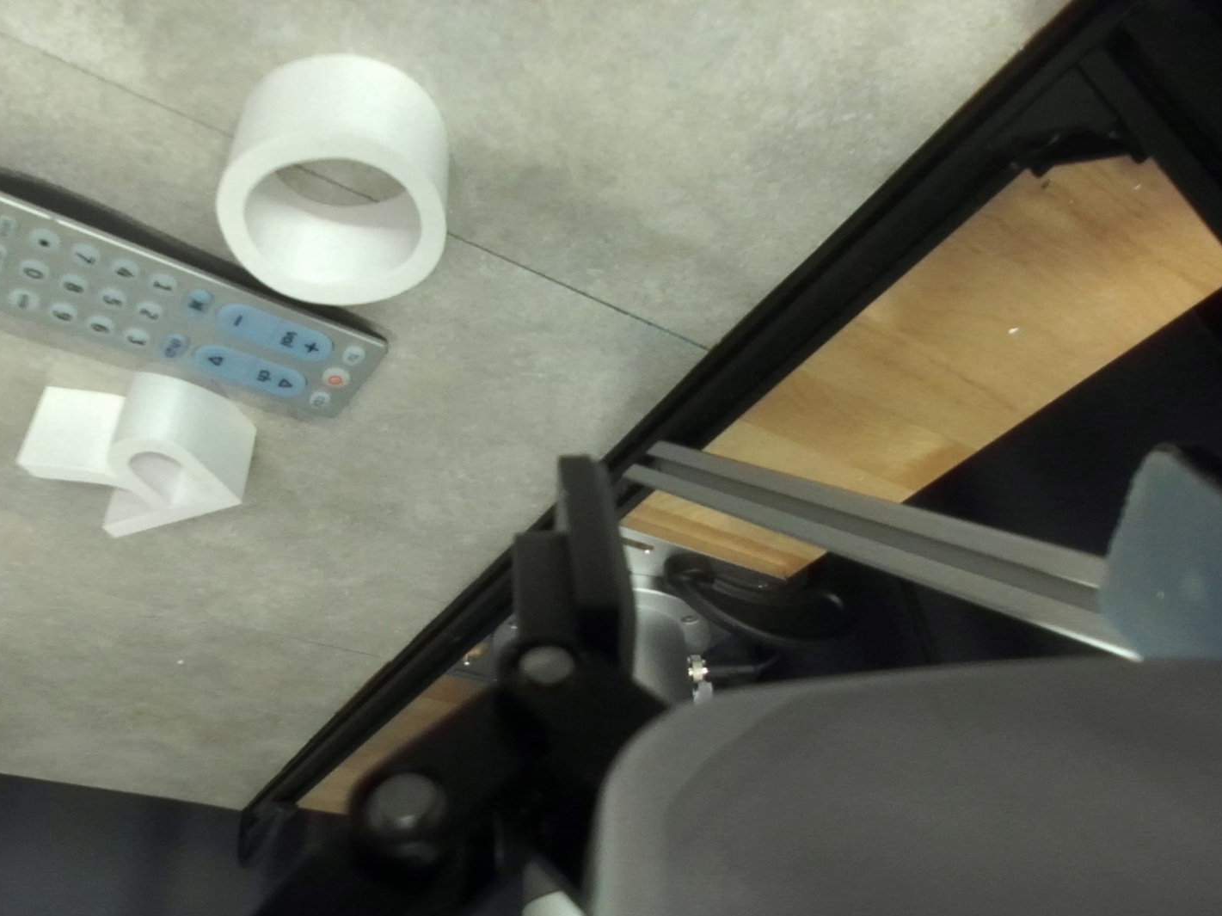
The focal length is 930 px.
Does the white roll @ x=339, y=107 exceed the width that fits between gripper fingers opened to 2.7 cm? Write 1 for yes and 0 for no.

1

Is the white roll positioned on the right or on the left of the remote, as seen in the image?

Right.

If the robot picked up the remote, which way would it have to carry it in the image to reach the white roll, down or up?

Up.

